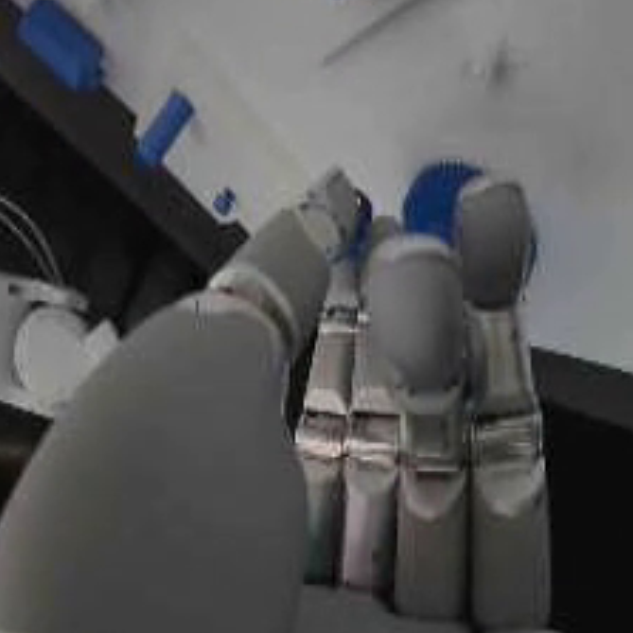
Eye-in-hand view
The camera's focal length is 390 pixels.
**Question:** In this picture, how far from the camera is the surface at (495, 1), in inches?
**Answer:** 3.5 inches

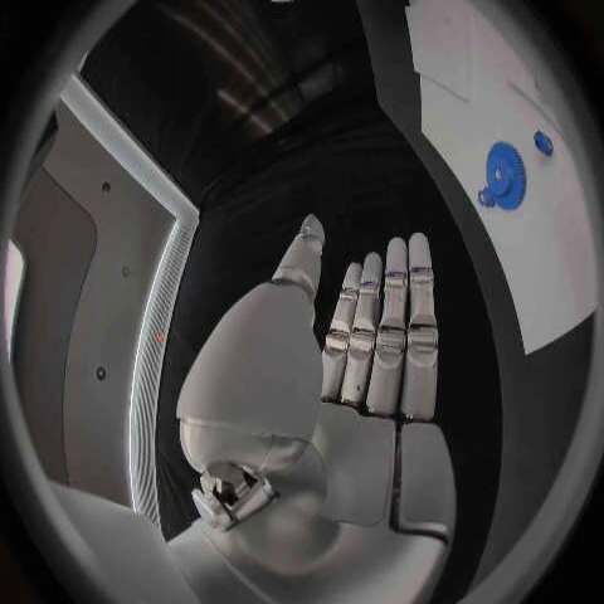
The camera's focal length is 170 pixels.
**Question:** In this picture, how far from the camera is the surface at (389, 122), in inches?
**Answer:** 32.2 inches

